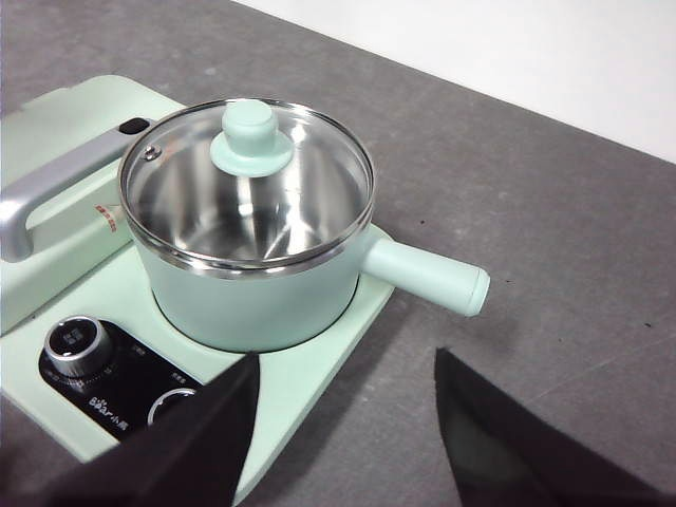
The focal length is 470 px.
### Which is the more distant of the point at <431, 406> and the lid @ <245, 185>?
the point at <431, 406>

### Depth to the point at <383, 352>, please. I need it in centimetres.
39.0 centimetres

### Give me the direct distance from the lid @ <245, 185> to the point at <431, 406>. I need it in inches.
8.5 inches

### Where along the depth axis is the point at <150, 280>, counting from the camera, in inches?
12.5 inches

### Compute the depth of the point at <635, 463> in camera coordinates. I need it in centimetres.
34.7 centimetres

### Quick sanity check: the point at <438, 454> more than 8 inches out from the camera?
yes

